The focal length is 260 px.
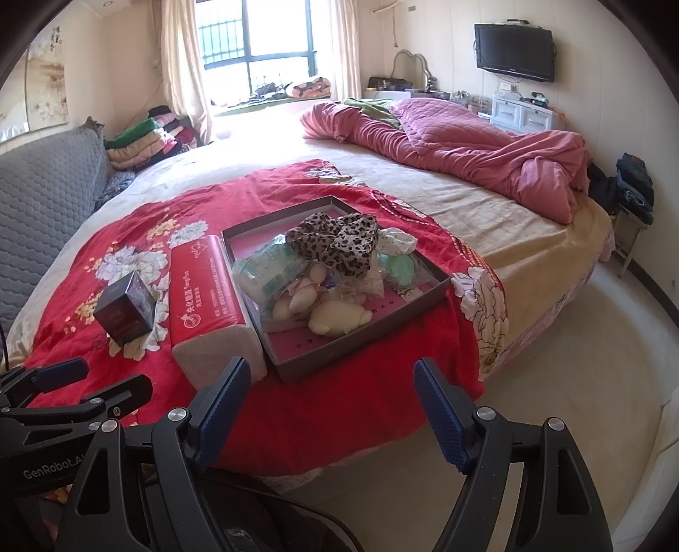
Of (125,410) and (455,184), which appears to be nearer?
(125,410)

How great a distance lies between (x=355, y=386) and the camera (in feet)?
0.813

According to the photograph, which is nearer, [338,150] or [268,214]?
[268,214]

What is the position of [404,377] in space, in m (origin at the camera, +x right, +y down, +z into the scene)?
(0.073, 0.090, 0.256)

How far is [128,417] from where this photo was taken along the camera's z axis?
0.654 feet

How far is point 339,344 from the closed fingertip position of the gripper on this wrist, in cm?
12.0

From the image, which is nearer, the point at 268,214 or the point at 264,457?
the point at 264,457

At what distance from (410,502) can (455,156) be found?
0.947 metres

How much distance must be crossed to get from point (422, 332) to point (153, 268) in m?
0.477

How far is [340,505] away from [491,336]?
55.5 cm

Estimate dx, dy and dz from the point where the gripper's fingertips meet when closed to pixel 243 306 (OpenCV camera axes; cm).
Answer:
(-8.4, -2.2, 10.0)

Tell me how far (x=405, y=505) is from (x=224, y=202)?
3.011 ft

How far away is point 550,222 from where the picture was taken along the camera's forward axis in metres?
0.462

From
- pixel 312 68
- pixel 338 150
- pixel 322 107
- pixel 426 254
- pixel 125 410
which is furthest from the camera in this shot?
pixel 312 68

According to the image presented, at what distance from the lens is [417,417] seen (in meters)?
0.268

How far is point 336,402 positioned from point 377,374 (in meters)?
0.051

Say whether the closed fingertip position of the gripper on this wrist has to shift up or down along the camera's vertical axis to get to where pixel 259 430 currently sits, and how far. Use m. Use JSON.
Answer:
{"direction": "down", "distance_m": 0.097}

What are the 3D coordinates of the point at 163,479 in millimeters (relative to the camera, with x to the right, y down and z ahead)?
(-45, 50, 44)

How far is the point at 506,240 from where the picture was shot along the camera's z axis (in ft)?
1.327

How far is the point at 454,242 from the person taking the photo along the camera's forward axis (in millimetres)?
383

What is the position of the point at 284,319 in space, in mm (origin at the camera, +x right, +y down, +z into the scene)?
(-49, 29, 255)

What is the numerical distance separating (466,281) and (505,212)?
0.997 ft

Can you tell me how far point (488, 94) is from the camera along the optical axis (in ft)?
5.148

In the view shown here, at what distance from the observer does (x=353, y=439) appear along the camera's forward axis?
0.240 m

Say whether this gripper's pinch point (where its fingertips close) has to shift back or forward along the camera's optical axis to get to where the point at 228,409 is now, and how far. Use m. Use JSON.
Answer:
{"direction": "back", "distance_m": 0.040}

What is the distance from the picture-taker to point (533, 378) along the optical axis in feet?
2.248

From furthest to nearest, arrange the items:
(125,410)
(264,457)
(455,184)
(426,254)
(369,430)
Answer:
(455,184) > (426,254) > (369,430) > (264,457) > (125,410)
